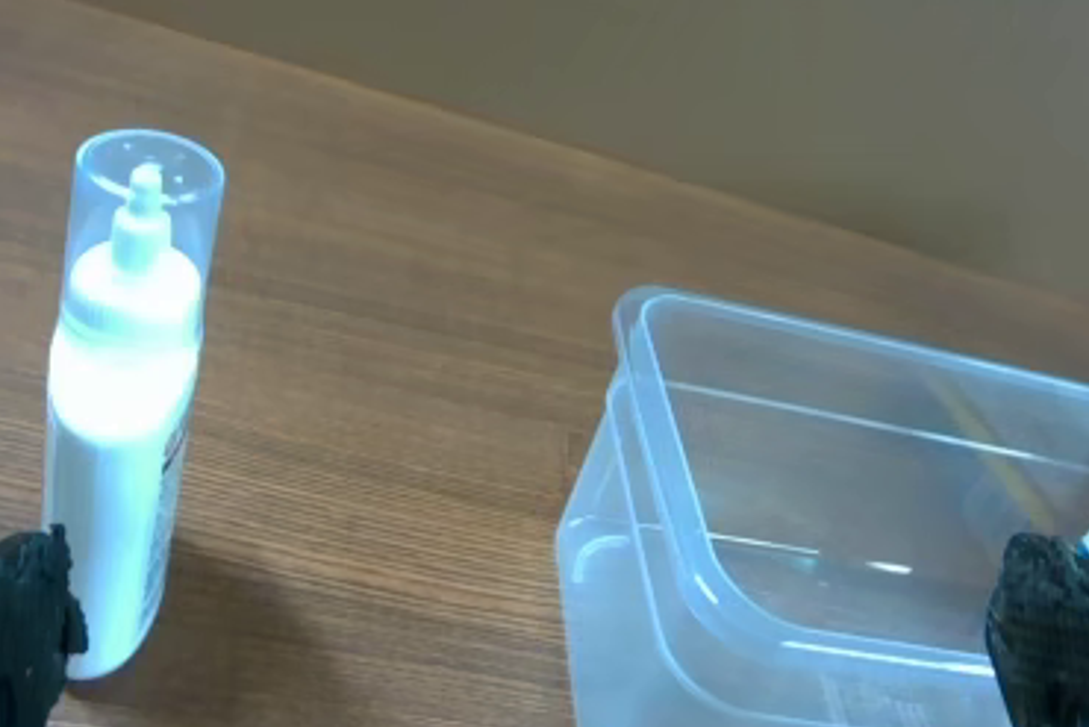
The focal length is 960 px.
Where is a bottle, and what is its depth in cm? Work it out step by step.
Pixel: (145, 186)
Opposite edges: (49, 396), (186, 415)
Size in pixels = √((186 − 49)² + (415 − 396)²) = 138 px
Physical size ≈ 2.8 cm
Depth = focal length × physical size / size in pixels = 960 × 2.8 / 138 = 19.5 cm
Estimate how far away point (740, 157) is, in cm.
62.9
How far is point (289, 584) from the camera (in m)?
0.28
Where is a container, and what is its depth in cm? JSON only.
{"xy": [825, 460], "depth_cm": 34.4}
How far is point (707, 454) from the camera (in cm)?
33.7
